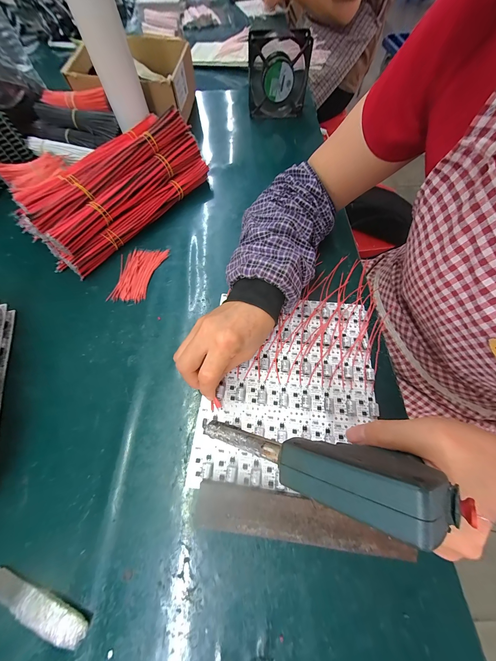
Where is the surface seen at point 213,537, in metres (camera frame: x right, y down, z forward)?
(-0.033, 0.196, 0.217)

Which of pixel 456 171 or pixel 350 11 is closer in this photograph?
pixel 456 171

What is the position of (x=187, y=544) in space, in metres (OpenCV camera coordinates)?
(-0.057, 0.202, 0.216)

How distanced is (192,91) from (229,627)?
33.59 inches

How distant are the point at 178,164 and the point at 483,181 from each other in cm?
41.4

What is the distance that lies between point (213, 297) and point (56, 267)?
258 millimetres

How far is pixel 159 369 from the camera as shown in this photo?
29.0cm

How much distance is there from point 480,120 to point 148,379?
37.6cm

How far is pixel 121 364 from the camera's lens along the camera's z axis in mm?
293

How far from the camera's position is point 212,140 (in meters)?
0.484

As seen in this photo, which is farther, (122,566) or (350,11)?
(350,11)

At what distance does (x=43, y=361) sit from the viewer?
29.7 cm

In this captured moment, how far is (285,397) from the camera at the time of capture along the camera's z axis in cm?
26.2

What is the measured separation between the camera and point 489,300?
0.601 ft

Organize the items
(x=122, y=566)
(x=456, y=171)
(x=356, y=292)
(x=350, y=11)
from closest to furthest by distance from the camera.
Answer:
1. (x=456, y=171)
2. (x=122, y=566)
3. (x=356, y=292)
4. (x=350, y=11)

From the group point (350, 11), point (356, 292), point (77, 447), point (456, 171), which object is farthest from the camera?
point (350, 11)

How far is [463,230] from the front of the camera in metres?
0.185

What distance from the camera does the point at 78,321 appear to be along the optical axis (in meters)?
0.327

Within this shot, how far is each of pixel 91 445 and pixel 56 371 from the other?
0.358ft

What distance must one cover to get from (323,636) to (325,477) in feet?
0.586

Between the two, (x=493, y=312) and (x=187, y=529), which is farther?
(x=187, y=529)

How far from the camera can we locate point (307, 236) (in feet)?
0.988

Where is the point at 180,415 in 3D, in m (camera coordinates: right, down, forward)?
(-0.078, 0.099, 0.267)
